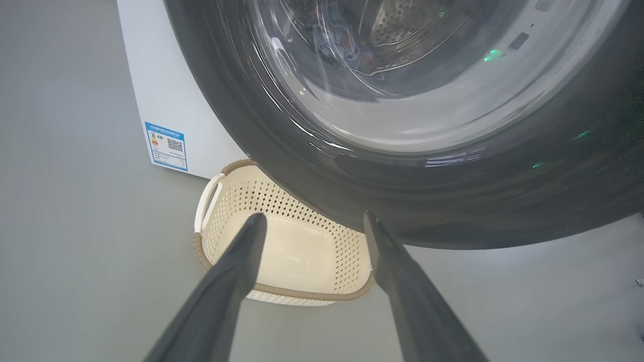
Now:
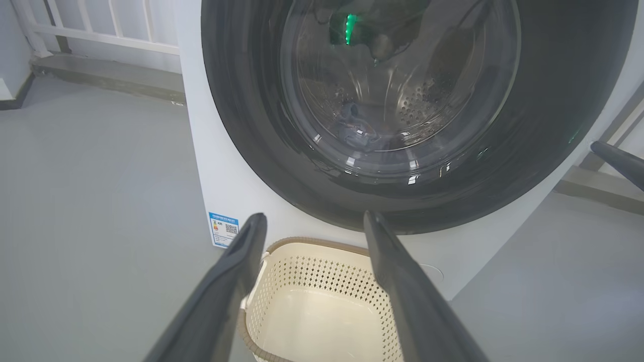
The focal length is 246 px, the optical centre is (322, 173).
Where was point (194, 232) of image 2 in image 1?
[126, 147]
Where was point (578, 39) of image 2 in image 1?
out of view
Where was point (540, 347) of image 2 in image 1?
[459, 267]
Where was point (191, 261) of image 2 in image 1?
[125, 181]
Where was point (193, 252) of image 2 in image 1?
[127, 170]
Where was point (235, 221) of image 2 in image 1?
[180, 136]
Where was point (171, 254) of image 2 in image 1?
[97, 172]
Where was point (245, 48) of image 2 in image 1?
out of view
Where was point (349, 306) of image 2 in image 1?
[306, 231]
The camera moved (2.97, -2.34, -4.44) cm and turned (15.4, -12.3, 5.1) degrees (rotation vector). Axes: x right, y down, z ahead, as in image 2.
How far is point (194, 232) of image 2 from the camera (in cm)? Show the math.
Same point in image 1: (126, 147)
Lens distortion: small
Corrected for the turn = (126, 147) rotated by (-15.4, 12.3, -5.1) degrees = (200, 226)
Parallax in x = 200 - 194 = 6 px, too small to triangulate
Depth by eye ≈ 54.4 cm
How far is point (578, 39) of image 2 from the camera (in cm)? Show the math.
Same point in image 1: out of view, so can't triangulate
Depth by eye ≈ 21.4 cm
